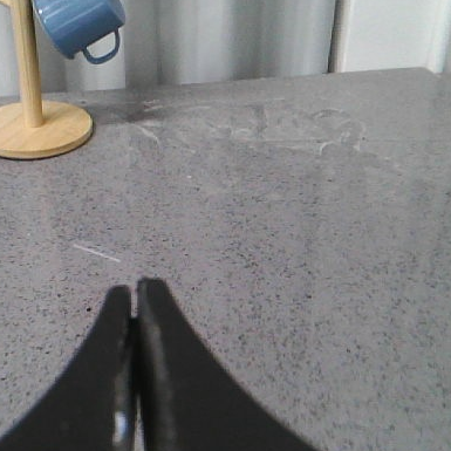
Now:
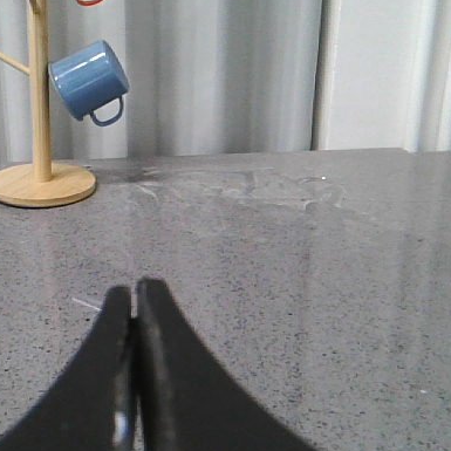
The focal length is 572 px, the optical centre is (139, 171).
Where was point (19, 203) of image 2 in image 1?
[9, 155]
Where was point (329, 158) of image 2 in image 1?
[347, 84]
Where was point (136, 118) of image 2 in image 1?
[135, 42]
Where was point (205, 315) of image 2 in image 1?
[217, 301]
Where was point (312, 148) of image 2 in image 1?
[329, 69]
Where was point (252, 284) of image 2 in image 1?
[266, 256]
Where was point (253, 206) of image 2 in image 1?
[265, 151]
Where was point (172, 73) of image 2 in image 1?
out of view
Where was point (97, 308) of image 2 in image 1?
[99, 294]
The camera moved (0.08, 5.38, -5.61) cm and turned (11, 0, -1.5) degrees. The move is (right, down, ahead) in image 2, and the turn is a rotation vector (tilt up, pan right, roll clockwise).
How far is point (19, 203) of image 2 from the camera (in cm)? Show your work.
In image 1: (9, 155)
Lens distortion: small
Corrected for the turn = (9, 155) rotated by (-11, 0, 1.5) degrees = (6, 262)
Disparity in y = 262 - 203 = 59 px
Pixels from centre = 262 - 171 = 91 px
Depth = (focal length * move down - pixels from centre * move ahead) / disparity = (572 * 5.38 - 91 * (-5.61)) / 59 = (3077.36 - (-510.51)) / 59 = 3587.87 / 59 = 60.8 cm
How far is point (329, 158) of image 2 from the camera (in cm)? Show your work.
In image 1: (347, 84)
Lens distortion: small
Corrected for the turn = (347, 84) rotated by (-11, 0, 1.5) degrees = (346, 200)
Disparity in y = 200 - 158 = 42 px
Pixels from centre = 200 - 171 = 29 px
Depth = (focal length * move down - pixels from centre * move ahead) / disparity = (572 * 5.38 - 29 * (-5.61)) / 42 = (3077.36 - (-162.69)) / 42 = 3240.05 / 42 = 77.1 cm
